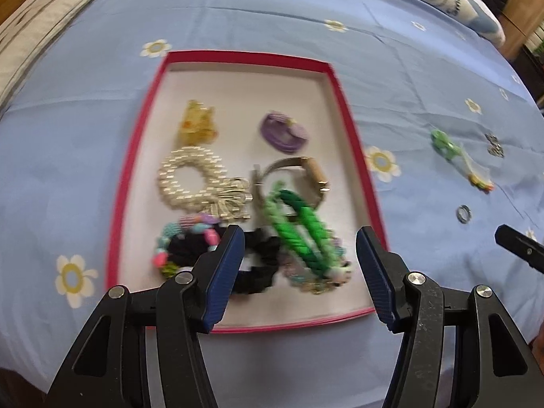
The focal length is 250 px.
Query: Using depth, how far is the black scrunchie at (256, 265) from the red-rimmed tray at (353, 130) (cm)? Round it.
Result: 16 cm.
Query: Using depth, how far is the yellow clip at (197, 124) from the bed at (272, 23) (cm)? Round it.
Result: 26 cm.
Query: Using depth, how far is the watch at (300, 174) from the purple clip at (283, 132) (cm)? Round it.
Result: 5 cm.
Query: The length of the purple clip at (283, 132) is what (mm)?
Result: 52 mm.
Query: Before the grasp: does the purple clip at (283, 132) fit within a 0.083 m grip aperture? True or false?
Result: True.
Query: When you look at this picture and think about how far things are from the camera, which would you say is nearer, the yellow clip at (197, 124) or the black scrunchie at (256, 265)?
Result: The black scrunchie.
